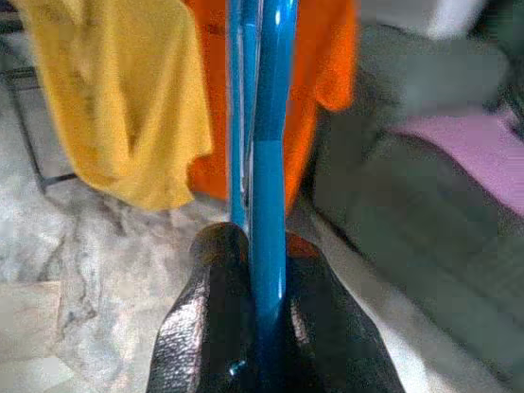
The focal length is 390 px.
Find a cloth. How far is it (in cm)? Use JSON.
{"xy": [118, 60], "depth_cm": 70.8}
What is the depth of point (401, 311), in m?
1.062
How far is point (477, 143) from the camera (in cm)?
87.9
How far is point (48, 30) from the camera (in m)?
0.686
